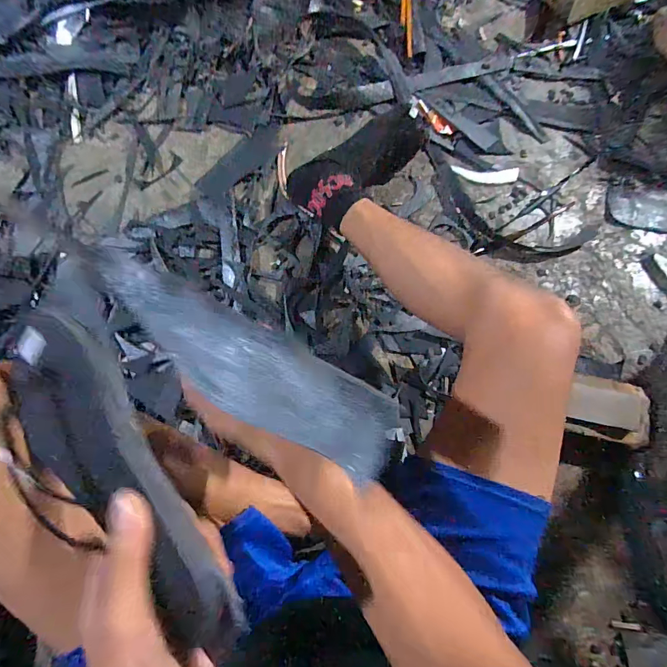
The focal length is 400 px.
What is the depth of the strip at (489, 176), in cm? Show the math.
Edge pixels: (450, 167), (519, 170)
Actual size ≈ 11.8 cm
Size in the image = √((519 − 450)² + (170 − 167)²) = 69 px
Depth = focal length × actual size ÷ size in the image = 400 × 11.8 ÷ 69 = 68.4 cm
